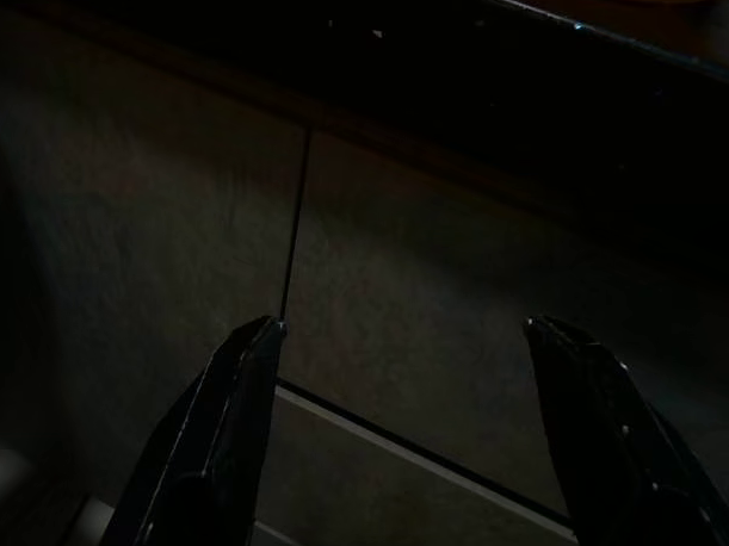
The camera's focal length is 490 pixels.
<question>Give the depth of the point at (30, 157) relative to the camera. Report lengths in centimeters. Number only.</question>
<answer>27.6</answer>
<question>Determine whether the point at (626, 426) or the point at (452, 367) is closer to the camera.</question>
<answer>point at (626, 426)</answer>
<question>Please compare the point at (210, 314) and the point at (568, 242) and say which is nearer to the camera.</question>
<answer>point at (568, 242)</answer>
